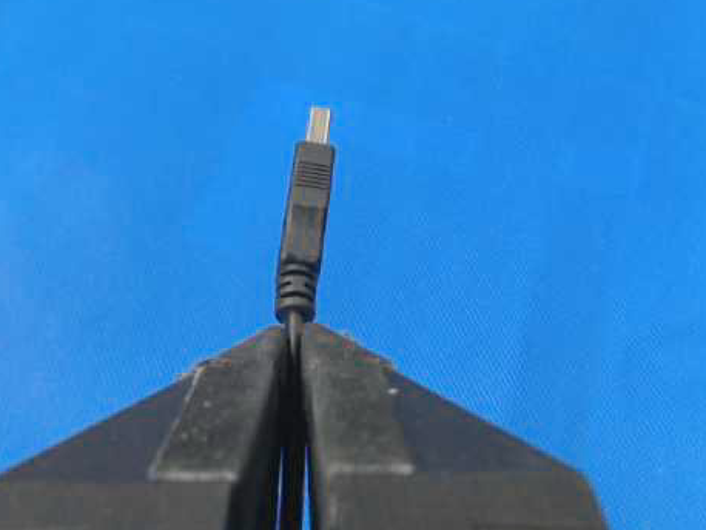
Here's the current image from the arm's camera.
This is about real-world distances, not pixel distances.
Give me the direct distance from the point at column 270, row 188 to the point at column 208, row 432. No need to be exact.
around 8 in

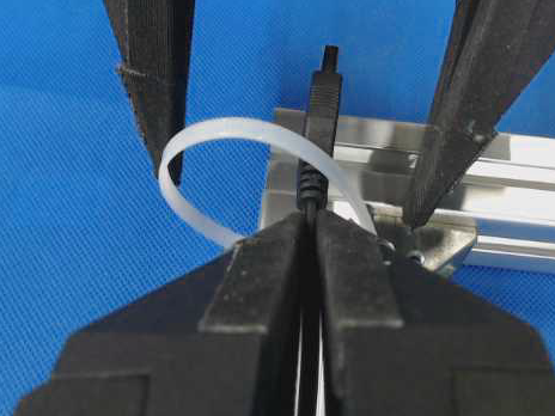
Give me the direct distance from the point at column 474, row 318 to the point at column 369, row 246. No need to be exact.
around 1 in

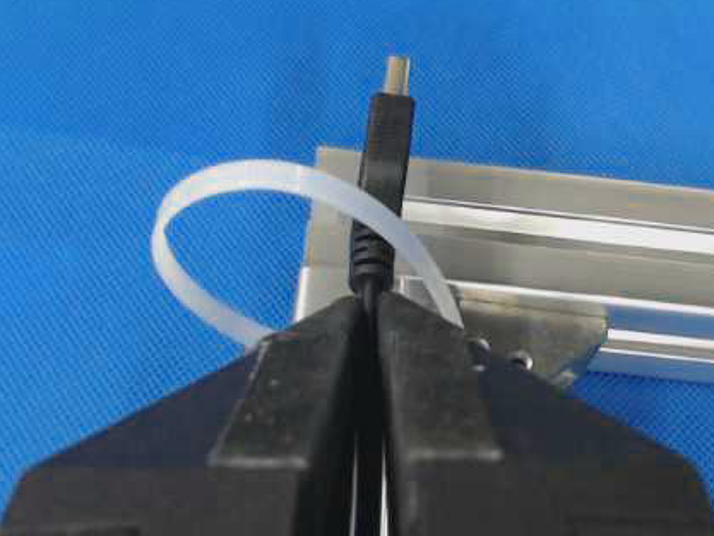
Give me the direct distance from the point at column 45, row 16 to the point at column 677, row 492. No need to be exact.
around 9 in

